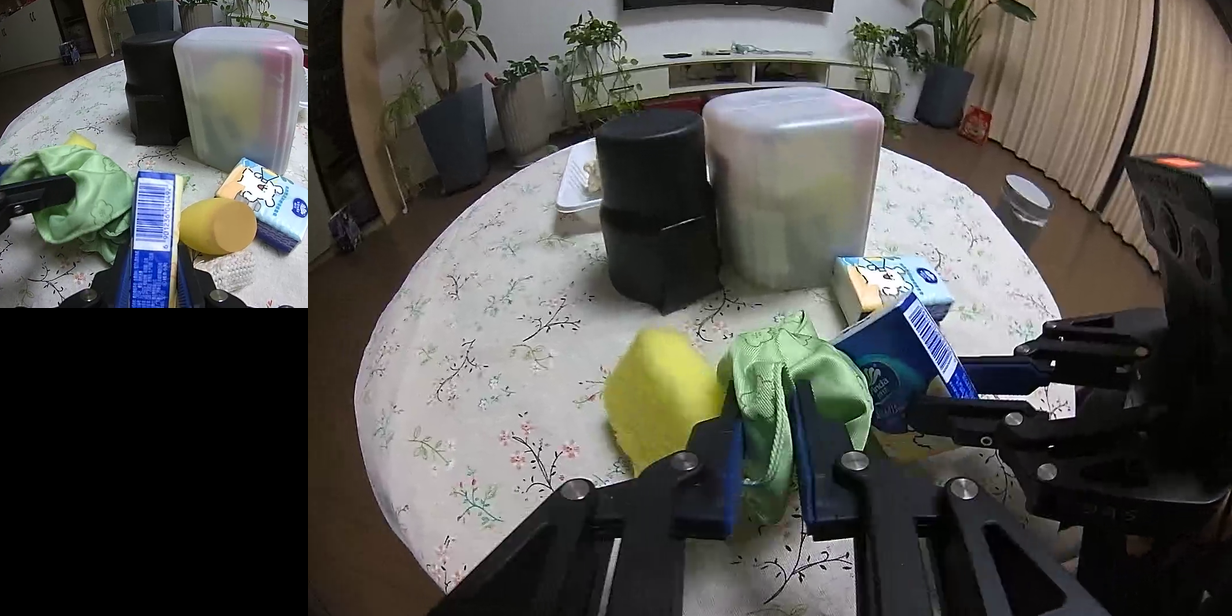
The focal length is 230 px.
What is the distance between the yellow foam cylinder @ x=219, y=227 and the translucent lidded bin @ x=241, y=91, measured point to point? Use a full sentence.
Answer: The Euclidean distance from the yellow foam cylinder @ x=219, y=227 to the translucent lidded bin @ x=241, y=91 measures 101 mm.
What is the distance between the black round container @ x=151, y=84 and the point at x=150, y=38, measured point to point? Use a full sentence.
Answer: The Euclidean distance from the black round container @ x=151, y=84 to the point at x=150, y=38 measures 49 mm.
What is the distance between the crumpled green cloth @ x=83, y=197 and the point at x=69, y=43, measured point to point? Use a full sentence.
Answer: The Euclidean distance from the crumpled green cloth @ x=83, y=197 to the point at x=69, y=43 measures 2753 mm.
